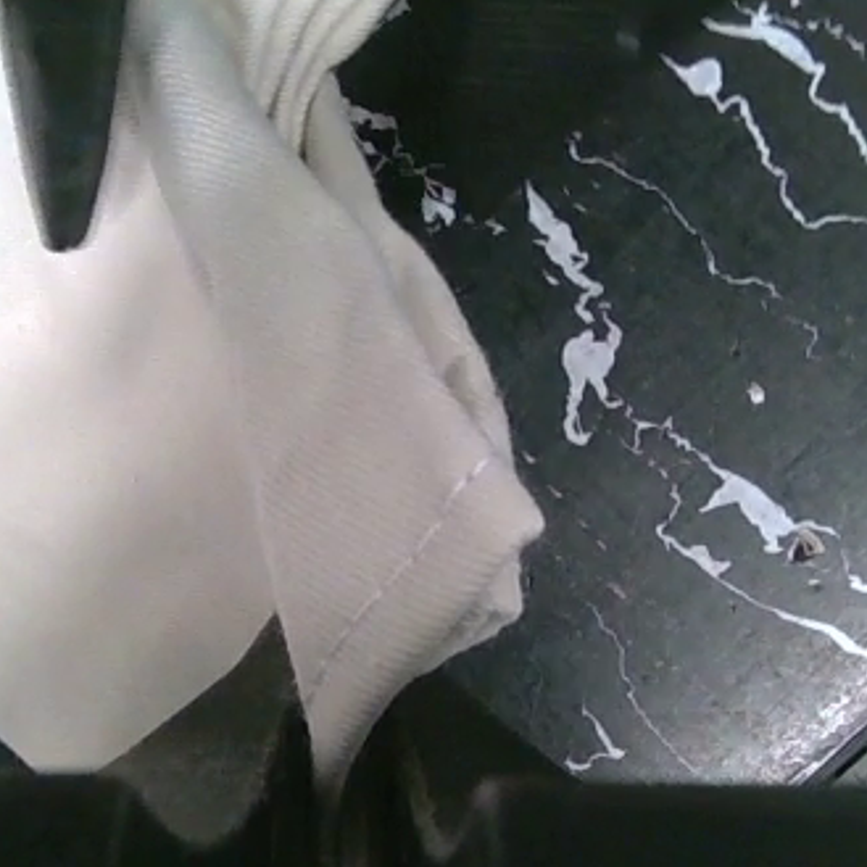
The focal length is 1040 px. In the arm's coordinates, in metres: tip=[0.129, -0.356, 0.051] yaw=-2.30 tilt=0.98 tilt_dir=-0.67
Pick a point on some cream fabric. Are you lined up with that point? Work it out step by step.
Cream fabric: pixel (69, 470)
Where the gripper would land, going straight down: (372, 607)
Error right in the image ≈ -0.054 m
Error up in the image ≈ 0.024 m
Image right, in the arm's axes = (cos(yaw), sin(yaw)) = (cos(-2.30), sin(-2.30)) = (-0.666, -0.746)
Image up, in the arm's axes = (-sin(yaw), cos(yaw)) = (0.746, -0.666)
Move = error right × image right + error up × image up = -0.054 × (-0.666, -0.746) + 0.024 × (0.746, -0.666) = (0.054, 0.024) m
Target = tip + move = (0.129, -0.356) + (0.054, 0.024) = (0.183, -0.332) m
Length of the move = √(0.054² + 0.024²) = 0.059 m
Lined up (within 0.02 m)? 0.059 ≥ 0.02, so no
